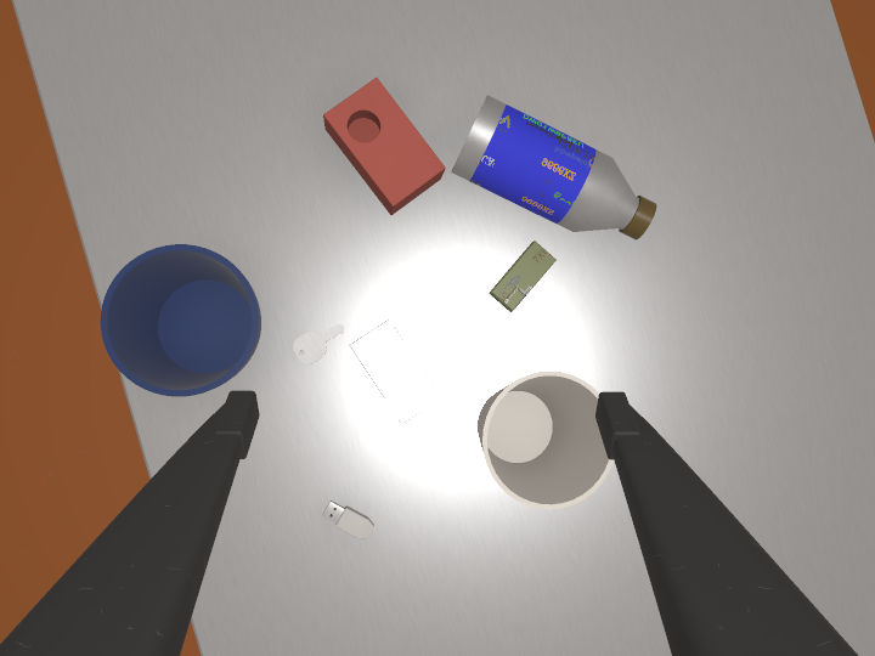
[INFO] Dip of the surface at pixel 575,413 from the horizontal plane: 82 degrees
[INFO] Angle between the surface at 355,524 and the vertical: 90 degrees
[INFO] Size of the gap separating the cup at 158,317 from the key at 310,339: 2.5 cm
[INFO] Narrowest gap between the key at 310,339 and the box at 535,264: 11.2 cm
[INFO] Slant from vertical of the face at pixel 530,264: 90 degrees
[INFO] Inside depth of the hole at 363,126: 1.6 cm
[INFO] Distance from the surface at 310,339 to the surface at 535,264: 17.7 cm
